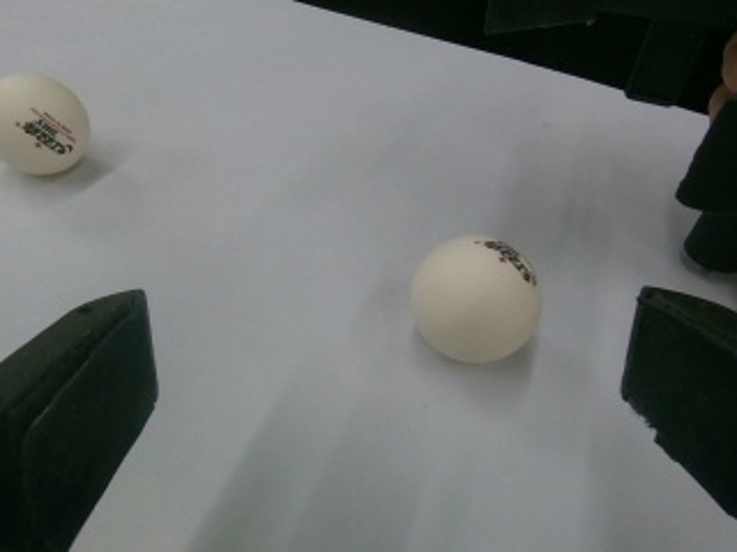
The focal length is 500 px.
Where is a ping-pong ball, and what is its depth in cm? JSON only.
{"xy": [475, 293], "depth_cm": 14.1}
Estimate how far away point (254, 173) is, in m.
0.230
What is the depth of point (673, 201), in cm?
24.8
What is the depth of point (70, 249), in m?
0.186
